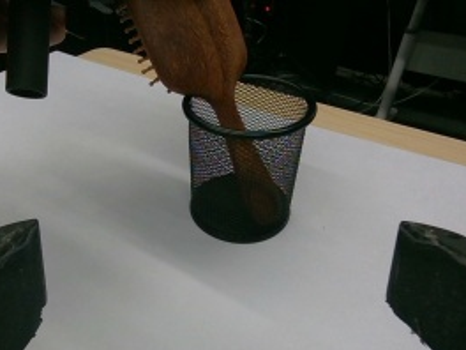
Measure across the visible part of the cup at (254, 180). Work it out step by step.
True size ≈ 12.6 cm
Endpoints: (246, 75), (260, 240)
Apparent size = √((260 − 246)² + (240 − 75)²) = 166 px
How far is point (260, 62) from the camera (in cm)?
204.2
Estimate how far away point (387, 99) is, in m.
1.528
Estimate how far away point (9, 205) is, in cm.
33.9
